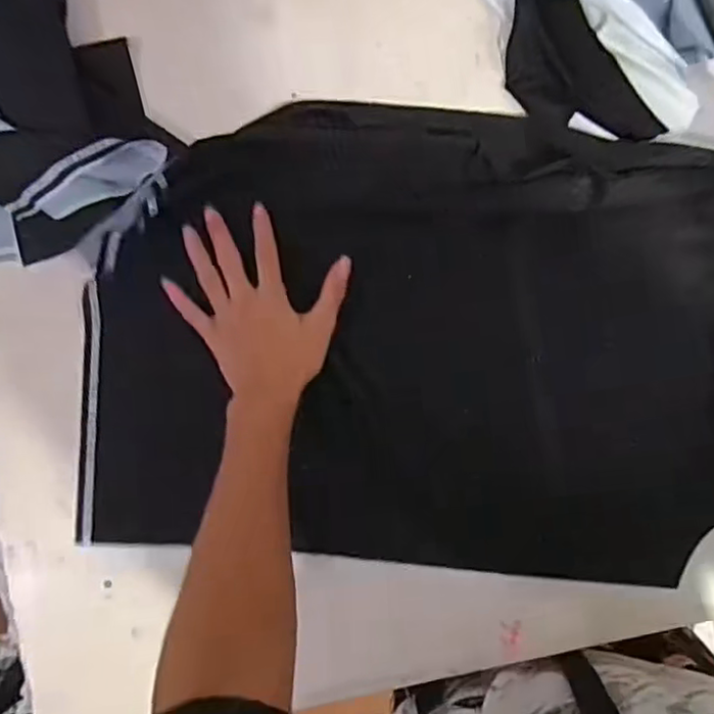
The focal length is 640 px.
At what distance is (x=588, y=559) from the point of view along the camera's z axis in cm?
50.1

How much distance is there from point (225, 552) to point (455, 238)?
31.4 cm

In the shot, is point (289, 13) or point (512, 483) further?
point (289, 13)

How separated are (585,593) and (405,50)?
1.642ft

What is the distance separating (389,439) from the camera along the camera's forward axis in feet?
1.748

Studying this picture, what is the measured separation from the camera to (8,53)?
648 mm

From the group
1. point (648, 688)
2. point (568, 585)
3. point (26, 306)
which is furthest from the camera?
point (26, 306)

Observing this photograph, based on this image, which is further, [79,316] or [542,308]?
[79,316]

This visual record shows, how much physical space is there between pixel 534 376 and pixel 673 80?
27.1 centimetres

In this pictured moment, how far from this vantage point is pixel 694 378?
512mm

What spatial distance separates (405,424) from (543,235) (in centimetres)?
19.9

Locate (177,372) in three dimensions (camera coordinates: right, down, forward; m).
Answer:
(-0.161, 0.019, 0.641)

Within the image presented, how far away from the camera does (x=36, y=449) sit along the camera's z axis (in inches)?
23.64

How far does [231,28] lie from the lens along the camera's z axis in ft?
2.074

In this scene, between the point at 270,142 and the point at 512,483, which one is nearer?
the point at 512,483

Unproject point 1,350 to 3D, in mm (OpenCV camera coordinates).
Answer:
(-304, 0, 625)

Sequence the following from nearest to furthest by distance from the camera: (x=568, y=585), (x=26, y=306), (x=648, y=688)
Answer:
(x=648, y=688) < (x=568, y=585) < (x=26, y=306)

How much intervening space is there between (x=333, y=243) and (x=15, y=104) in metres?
0.312

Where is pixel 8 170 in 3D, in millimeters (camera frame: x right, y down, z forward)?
(-296, -159, 638)

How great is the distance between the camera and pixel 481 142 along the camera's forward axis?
544 millimetres

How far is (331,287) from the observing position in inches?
21.88

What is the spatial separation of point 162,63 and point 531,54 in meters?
0.329

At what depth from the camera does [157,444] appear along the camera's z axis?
631 mm
